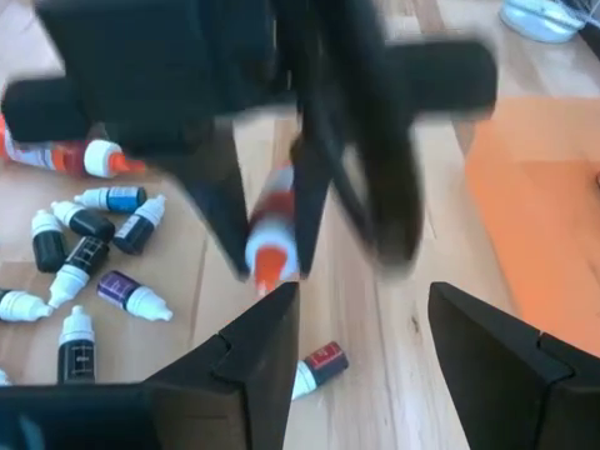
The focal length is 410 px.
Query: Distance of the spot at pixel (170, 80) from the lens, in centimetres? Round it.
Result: 10 centimeters.
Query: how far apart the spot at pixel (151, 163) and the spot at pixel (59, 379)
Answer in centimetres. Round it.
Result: 15 centimeters.
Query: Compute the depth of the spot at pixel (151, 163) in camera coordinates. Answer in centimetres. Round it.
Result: 16 centimeters.
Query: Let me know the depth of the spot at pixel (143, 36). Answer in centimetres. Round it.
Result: 10 centimeters.
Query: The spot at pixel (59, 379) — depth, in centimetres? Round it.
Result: 23 centimeters.
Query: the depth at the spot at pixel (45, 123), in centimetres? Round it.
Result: 16 centimeters.
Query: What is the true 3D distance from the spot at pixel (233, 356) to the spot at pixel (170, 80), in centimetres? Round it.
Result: 7 centimeters.
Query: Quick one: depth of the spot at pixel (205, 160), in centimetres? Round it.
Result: 17 centimeters.
